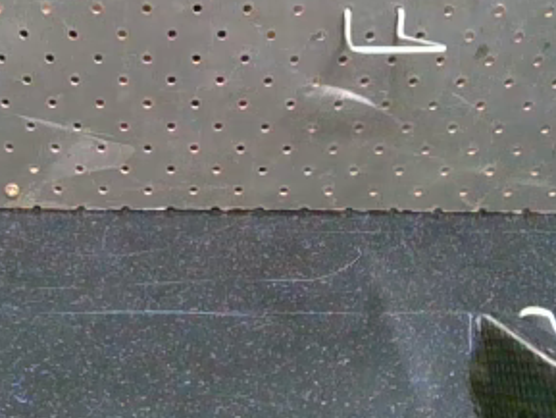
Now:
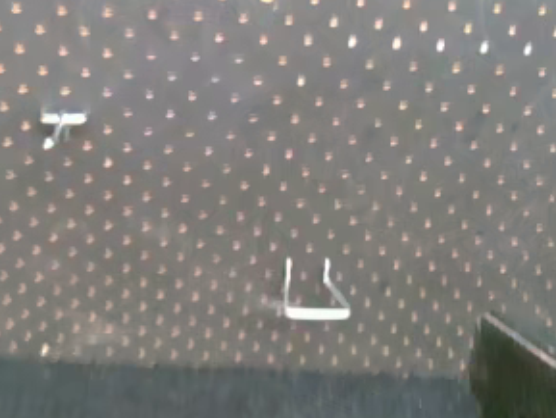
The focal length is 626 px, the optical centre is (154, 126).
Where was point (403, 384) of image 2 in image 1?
[516, 221]
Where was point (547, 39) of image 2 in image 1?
out of view
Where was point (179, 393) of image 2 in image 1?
[204, 236]
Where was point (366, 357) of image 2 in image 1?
[461, 182]
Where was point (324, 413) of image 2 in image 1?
[413, 251]
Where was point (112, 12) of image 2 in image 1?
out of view
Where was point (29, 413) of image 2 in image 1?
out of view
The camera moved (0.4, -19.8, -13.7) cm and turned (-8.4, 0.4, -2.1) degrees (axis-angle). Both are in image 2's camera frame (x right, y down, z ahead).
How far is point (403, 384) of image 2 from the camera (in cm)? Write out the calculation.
In image 1: (516, 221)
Lens distortion: small
With the camera's turn undone = (516, 221) rotated by (8.4, -0.4, 2.1) degrees = (504, 141)
Shift in y = 141 - 384 = -243 px
Pixels from centre = 141 - 126 = 15 px
Depth = (focal length * move down - pixels from centre * move ahead) / shift = (626 * (-19.8) - 15 * (-13.7)) / (-243) = (-12394.8 - (-205.5)) / (-243) = -12189.3 / (-243) = 50.2 cm
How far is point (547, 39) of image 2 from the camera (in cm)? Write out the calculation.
In image 1: out of view, so can't triangulate
Depth by eye: about 35.5 cm
